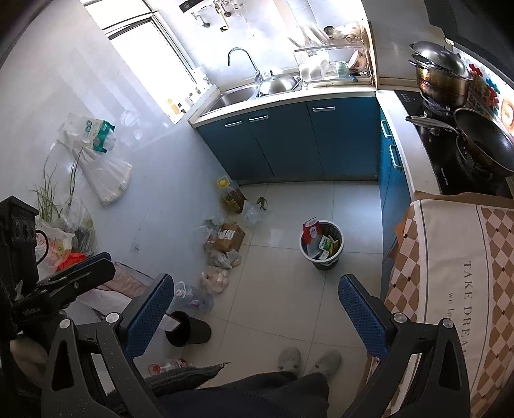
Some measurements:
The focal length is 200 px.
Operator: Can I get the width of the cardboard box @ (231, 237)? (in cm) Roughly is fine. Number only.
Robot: 18
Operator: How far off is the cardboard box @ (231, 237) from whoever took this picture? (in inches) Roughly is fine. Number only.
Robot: 56
